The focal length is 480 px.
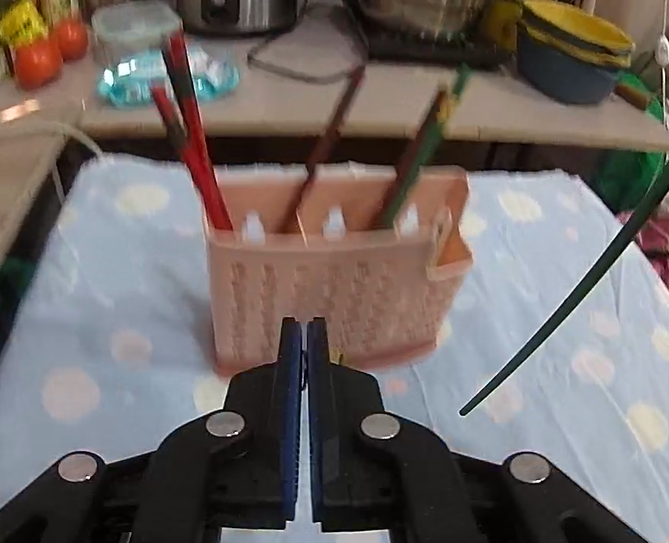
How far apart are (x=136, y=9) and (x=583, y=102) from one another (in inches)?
34.05

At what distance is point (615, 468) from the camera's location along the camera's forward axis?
1.077ft

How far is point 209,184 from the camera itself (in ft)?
0.87

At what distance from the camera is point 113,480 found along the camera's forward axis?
71mm

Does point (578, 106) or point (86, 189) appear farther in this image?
point (578, 106)

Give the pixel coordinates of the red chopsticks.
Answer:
(187, 121)

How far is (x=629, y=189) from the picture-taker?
917mm

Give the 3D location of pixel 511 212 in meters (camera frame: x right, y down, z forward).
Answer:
(0.219, -0.068, 0.560)

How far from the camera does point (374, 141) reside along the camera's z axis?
655 mm

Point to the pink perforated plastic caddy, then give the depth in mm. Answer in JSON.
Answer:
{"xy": [325, 276], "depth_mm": 294}

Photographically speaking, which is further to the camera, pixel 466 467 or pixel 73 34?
pixel 73 34

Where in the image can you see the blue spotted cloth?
(574,323)

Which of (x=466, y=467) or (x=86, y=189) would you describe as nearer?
(x=466, y=467)

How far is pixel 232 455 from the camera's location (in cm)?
7.7

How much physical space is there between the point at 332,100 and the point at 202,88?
191 mm

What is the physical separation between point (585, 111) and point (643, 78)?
0.66m

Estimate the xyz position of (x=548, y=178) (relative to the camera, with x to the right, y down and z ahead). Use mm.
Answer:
(310, -126, 633)

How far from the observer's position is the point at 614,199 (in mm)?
955

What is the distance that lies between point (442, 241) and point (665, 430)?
0.29 m

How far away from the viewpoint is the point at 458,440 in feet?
1.13
